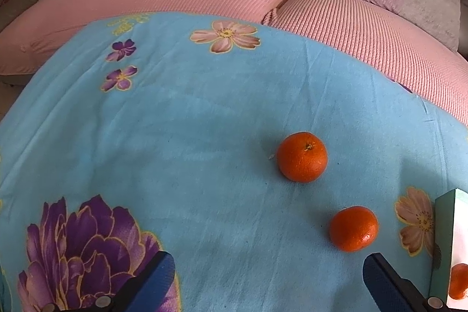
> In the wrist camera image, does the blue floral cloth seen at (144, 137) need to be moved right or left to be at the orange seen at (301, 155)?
right
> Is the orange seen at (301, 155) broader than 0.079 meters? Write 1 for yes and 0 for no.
0
